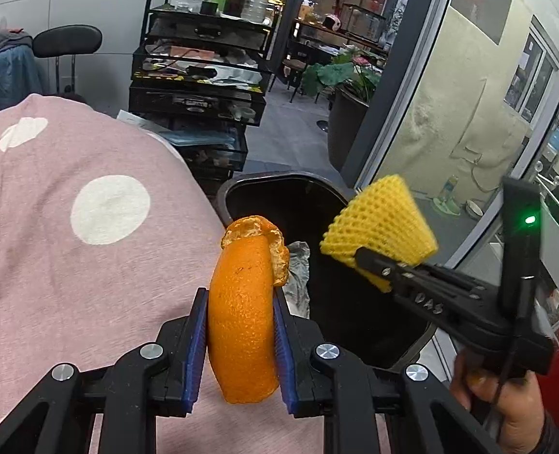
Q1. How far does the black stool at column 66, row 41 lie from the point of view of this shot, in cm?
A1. about 76.0 cm

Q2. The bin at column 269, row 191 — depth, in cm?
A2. about 42.7 cm

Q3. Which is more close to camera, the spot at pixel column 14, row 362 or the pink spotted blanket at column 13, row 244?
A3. the spot at pixel column 14, row 362

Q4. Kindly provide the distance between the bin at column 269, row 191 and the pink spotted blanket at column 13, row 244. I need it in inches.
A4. about 13.1 in

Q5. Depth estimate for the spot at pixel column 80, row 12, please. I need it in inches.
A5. about 30.4 in

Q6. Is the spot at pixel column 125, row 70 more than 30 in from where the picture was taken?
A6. yep

